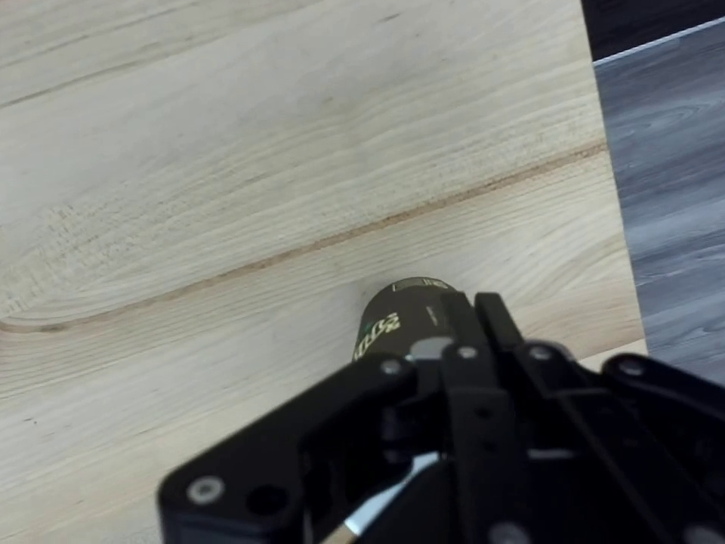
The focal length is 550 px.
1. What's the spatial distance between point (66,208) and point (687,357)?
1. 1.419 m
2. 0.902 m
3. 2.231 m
1. 1.419 m
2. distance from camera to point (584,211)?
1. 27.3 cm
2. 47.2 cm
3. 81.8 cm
1. 27.3 cm
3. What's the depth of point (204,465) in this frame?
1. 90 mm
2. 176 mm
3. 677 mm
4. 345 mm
1. 90 mm
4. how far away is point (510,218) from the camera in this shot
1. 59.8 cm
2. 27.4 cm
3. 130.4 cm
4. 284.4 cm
2. 27.4 cm
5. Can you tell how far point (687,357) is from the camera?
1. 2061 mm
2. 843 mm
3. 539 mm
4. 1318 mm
4. 1318 mm
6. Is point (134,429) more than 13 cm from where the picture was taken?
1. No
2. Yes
2. Yes
